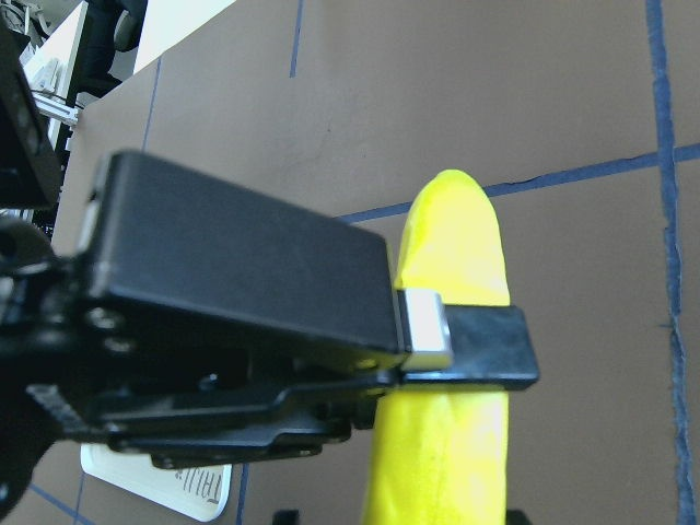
### Is the gap between the camera and the spot at column 617, row 221 smaller than 30 inches? Reply YES or NO.
YES

### What depth does the camera see the spot at column 587, row 424 at?
Approximately 12.8 inches

### Could you estimate how far the spot at column 131, row 206 is from the camera?
Approximately 3.1 inches

### Any idea how far the spot at column 322, row 31 is from the spot at column 162, row 127?
Approximately 15.2 inches

### Check whether the spot at column 322, row 31 lies at a greater depth than the spot at column 45, row 438. Reply YES or NO.
YES

